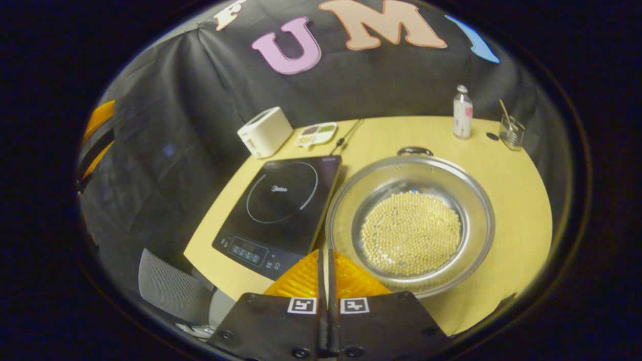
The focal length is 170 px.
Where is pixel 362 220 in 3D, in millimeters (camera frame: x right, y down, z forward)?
(76, 82, 285)

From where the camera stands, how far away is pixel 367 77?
464 millimetres

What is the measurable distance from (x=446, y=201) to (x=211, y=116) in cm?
92.9

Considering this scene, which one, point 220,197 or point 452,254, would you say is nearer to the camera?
point 452,254

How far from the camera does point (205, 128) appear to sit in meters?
0.640

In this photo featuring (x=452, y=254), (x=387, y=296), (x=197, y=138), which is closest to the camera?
(x=387, y=296)

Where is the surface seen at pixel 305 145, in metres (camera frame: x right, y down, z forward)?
(-0.054, -0.141, 0.568)

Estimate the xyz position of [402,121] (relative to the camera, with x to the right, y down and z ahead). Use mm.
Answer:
(300, -249, 520)

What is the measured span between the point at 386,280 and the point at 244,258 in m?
0.248

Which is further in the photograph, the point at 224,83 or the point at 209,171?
the point at 209,171

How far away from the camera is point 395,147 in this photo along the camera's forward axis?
427 mm

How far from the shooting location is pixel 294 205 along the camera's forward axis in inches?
12.44

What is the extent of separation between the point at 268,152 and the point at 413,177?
50.3 centimetres

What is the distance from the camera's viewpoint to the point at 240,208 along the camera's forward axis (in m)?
0.358

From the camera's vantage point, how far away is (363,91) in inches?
20.44

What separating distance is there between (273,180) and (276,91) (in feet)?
1.476

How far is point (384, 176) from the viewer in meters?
0.291

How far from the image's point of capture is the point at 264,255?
0.805ft

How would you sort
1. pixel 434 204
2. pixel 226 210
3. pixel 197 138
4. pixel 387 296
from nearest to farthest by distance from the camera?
pixel 387 296
pixel 434 204
pixel 226 210
pixel 197 138

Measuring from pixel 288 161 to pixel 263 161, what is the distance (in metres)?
0.198

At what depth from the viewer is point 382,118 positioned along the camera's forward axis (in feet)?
1.893

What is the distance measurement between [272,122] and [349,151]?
328 mm

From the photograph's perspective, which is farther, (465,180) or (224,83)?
(224,83)
